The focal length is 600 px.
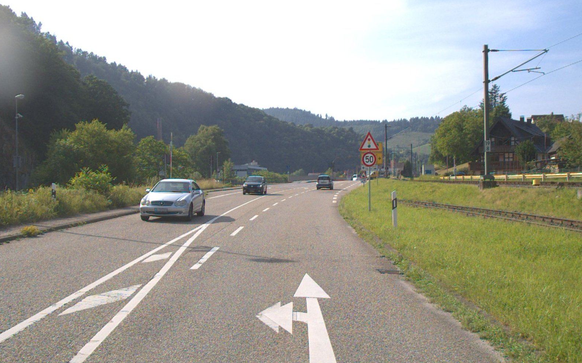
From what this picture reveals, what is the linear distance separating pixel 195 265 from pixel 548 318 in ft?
18.6

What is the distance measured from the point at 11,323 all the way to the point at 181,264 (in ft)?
13.0

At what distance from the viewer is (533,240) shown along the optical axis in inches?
436

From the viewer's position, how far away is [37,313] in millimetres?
6205

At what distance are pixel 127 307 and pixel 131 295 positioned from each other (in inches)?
20.8

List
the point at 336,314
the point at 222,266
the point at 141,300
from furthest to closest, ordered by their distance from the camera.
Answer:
the point at 222,266 > the point at 141,300 > the point at 336,314

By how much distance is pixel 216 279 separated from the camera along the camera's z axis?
8.60 metres

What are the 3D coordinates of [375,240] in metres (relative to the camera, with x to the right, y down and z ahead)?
(1.96, 1.31, 13.75)

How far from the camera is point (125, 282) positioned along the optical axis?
318 inches

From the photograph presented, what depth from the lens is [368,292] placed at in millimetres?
7802

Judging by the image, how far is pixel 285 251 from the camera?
11.7m

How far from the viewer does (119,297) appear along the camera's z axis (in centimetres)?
709

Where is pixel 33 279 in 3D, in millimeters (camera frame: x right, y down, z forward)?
(-3562, 1296, 8247)

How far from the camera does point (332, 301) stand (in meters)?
7.16

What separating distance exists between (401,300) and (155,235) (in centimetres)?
820

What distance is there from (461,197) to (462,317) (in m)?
27.5

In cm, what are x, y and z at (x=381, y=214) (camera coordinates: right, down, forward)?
(306, 108, 2026)

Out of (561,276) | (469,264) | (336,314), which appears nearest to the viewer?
(336,314)

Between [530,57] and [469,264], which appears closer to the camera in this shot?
[469,264]

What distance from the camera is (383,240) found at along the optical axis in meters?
13.5

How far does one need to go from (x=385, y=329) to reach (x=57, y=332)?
314 centimetres

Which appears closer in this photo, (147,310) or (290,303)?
(147,310)

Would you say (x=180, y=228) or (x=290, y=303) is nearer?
(x=290, y=303)
